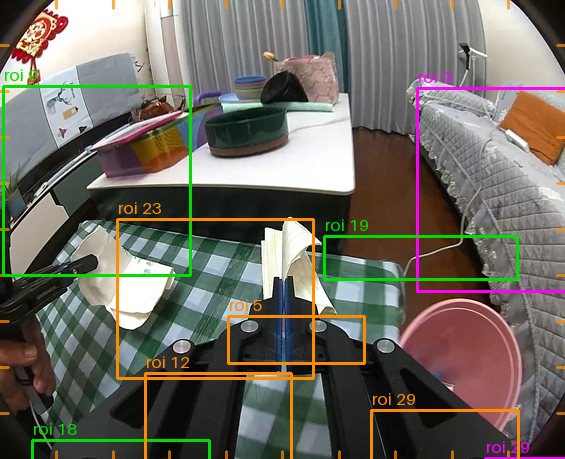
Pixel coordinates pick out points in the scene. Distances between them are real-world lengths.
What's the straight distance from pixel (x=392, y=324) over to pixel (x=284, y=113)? about 332 mm
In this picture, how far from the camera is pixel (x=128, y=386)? about 41 mm
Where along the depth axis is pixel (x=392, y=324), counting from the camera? about 200 mm
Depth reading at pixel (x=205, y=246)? about 316 mm
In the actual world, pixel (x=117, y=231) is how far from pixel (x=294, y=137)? about 418 mm
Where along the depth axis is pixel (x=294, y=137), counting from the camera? about 374 mm
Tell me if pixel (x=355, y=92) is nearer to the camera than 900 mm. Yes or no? no
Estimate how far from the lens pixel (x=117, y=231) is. about 373 mm
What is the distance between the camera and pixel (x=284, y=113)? about 311 mm
